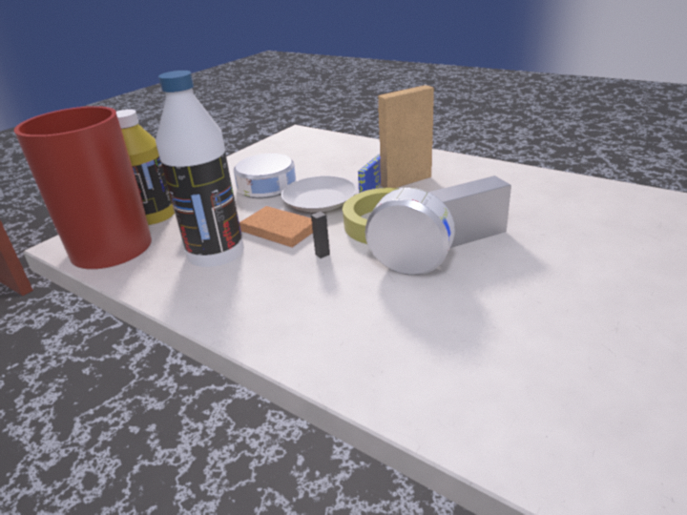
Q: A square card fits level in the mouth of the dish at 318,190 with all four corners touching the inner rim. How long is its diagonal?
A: 95 mm
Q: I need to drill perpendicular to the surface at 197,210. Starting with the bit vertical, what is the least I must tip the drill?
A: 90 deg
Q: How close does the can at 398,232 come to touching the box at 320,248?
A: 48 mm
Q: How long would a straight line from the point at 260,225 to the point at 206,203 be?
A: 96 mm
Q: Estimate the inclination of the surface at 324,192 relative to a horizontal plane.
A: 2 deg
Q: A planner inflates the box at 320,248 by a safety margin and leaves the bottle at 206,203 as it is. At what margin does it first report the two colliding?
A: 85 mm
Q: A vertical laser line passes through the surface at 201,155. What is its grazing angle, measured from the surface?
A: 0 deg
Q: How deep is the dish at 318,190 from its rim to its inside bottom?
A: 13 mm
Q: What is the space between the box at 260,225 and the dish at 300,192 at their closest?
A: 12 mm
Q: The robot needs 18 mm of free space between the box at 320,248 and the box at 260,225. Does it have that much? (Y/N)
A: Y
